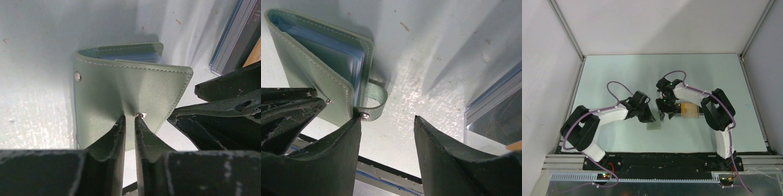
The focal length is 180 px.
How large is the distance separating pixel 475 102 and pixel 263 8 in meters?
0.170

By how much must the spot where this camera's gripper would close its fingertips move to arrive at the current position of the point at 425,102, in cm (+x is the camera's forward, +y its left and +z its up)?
(0.6, -3.3, 1.4)

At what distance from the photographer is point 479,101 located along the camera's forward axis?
0.133m

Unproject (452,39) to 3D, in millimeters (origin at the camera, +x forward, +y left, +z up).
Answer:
(107, -37, 35)

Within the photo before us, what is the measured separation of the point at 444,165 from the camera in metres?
0.069

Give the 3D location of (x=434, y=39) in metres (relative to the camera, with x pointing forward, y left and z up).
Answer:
(0.109, -0.026, 0.036)

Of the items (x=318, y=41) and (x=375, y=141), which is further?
(x=375, y=141)

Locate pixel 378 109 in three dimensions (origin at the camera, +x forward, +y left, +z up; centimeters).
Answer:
(14.3, 1.1, -0.9)

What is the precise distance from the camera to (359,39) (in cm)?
11.8

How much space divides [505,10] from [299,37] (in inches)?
4.82

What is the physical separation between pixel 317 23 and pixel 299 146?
28.2cm

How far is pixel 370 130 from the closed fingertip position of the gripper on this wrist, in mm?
75

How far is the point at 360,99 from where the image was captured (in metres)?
0.152

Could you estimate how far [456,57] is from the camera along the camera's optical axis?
115 millimetres

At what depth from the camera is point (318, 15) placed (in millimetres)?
116

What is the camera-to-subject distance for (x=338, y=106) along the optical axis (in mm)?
138

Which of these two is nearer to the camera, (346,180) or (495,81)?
(346,180)

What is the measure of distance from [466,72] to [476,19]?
3.7 centimetres

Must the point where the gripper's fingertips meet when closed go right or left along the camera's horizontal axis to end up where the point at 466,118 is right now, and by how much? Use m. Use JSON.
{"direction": "right", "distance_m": 0.066}

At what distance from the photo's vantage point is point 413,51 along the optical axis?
0.119 meters

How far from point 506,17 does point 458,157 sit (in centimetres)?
7.7

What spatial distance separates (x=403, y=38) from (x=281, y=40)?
0.080 metres

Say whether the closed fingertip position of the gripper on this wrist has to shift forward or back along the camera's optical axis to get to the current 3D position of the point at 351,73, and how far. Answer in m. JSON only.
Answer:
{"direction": "back", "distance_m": 0.023}

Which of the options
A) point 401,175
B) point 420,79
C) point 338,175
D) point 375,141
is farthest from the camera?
point 401,175

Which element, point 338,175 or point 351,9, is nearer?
point 338,175

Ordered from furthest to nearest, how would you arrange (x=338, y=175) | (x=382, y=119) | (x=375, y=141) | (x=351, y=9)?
(x=375, y=141)
(x=382, y=119)
(x=351, y=9)
(x=338, y=175)

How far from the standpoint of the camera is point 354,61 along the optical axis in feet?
0.393
